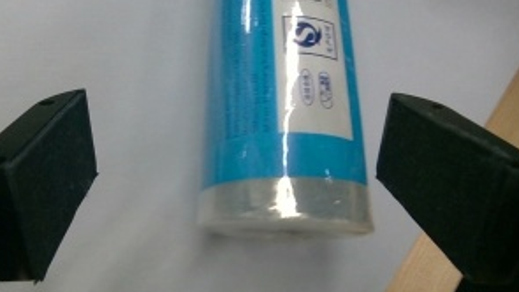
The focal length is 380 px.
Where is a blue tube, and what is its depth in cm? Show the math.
Pixel: (284, 71)
Edges: (213, 74), (356, 72)
Span in the image = √((356 - 213)² + (74 - 72)²) = 143 px
Real span ≈ 5.1 cm
Depth = focal length · real span / span in the image = 380 · 5.1 / 143 = 13.6 cm
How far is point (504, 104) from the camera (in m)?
0.196
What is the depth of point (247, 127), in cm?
12.4
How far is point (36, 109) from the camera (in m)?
0.088
